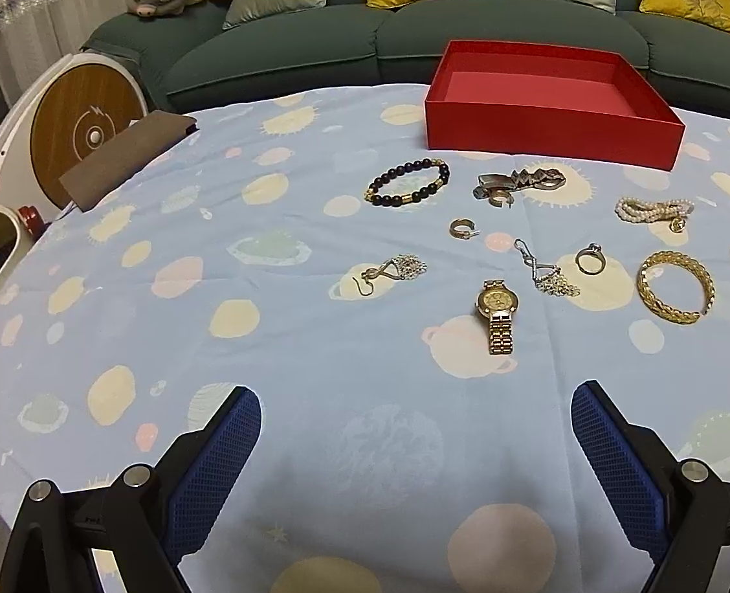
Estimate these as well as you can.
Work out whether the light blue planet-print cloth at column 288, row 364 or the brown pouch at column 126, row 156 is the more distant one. The brown pouch sits farther back.
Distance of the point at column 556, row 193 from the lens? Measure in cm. Approximately 28.2 cm.
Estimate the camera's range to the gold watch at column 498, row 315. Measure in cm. Maybe 20.4 cm.
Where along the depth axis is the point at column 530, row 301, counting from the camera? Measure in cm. The camera is 22.0 cm from the point at column 530, row 301.
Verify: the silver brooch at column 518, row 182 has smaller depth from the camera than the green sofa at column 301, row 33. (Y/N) Y
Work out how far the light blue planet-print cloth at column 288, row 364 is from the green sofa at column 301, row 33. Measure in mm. About 1035 mm apart.
